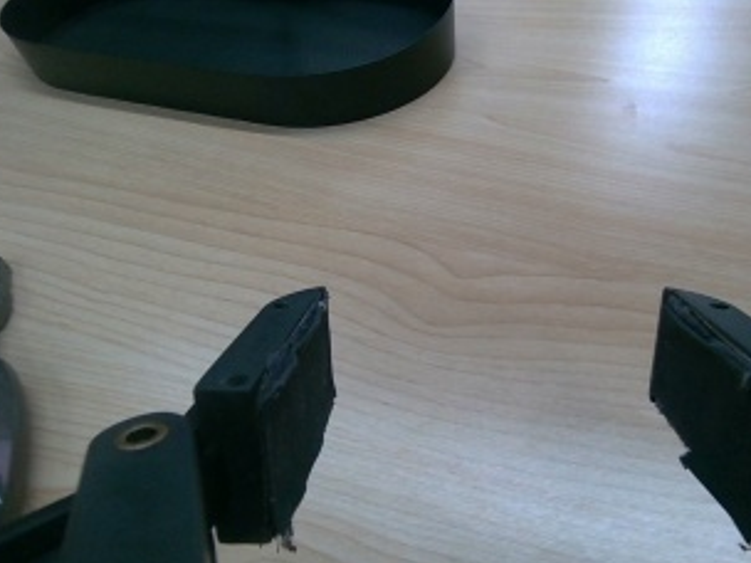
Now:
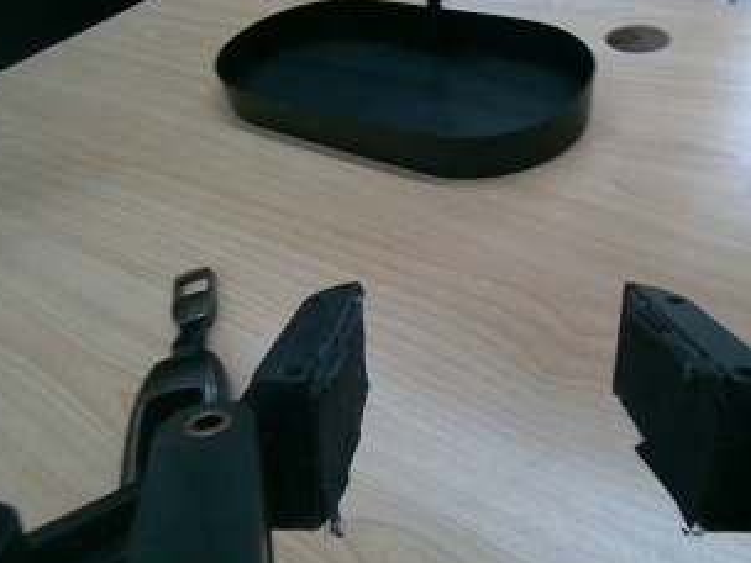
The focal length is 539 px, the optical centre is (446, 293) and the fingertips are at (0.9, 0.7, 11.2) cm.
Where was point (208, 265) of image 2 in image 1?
out of view
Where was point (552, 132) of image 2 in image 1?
[416, 64]
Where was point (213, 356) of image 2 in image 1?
out of view
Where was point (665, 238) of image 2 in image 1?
[544, 166]
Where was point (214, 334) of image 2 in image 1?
[6, 336]
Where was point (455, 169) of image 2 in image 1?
[309, 116]
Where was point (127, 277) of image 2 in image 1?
out of view
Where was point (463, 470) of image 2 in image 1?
[336, 452]
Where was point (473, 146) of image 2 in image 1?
[324, 86]
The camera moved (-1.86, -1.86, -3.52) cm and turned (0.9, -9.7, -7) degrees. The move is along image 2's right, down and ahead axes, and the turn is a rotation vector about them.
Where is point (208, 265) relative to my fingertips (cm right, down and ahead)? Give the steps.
Match in image 1: out of view, so can't triangulate
Depth by eye ≈ 30.1 cm
Right of the camera = (x - centre x) · depth / focal length = (208 - 446) · 30.1 / 539 = -13.3 cm
Down from the camera = (y - centre y) · depth / focal length = (265 - 293) · 30.1 / 539 = -1.6 cm
From the fingertips = (right, down, depth) - fingertips = (-13.3, -1.6, 30.1) - (0.9, 0.7, 11.2) = (-14.2, -2.3, 18.9) cm
Would the fingertips close on that exact spot? no
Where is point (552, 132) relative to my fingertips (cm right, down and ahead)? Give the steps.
Match in image 1: (416, 64)
Lens distortion: small
Corrected for the turn = (416, 64) rotated by (-0.9, 9.7, 7) degrees = (535, 75)
Parallax in y = 75 - 132 = -57 px
Pixels from centre = 75 - 293 = -218 px
Depth = (focal length · move down - pixels from centre · move ahead) / parallax = (539 · (-1.86) - (-218) · (-3.52)) / (-57) = (-1002.54 - 767.36) / (-57) = -1769.9 / (-57) = 31.1 cm
Right of the camera = (x - centre x) · depth / focal length = (552 - 446) · 31.1 / 539 = 6.1 cm
Down from the camera = (y - centre y) · depth / focal length = (132 - 293) · 31.1 / 539 = -9.3 cm
From the fingertips = (right, down, depth) - fingertips = (6.1, -9.3, 31.1) - (0.9, 0.7, 11.2) = (5.2, -10.0, 19.9) cm
Would the fingertips close on that exact spot? no
